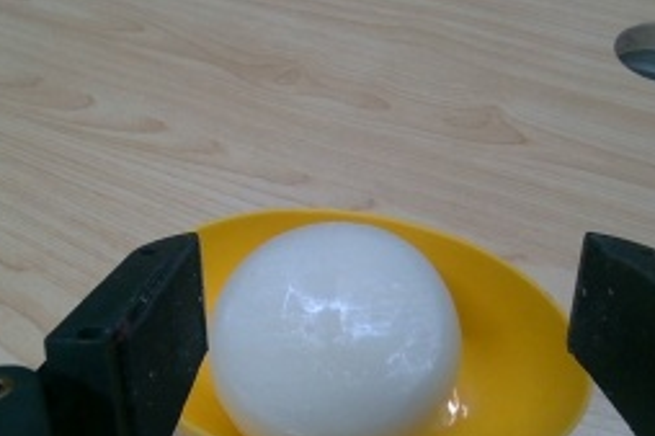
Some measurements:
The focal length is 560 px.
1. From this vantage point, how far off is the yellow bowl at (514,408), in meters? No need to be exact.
roughly 0.15 meters
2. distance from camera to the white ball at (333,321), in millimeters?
roughly 137 millimeters
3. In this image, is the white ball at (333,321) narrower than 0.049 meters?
no
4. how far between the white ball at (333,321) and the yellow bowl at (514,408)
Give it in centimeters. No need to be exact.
roughly 5 centimeters
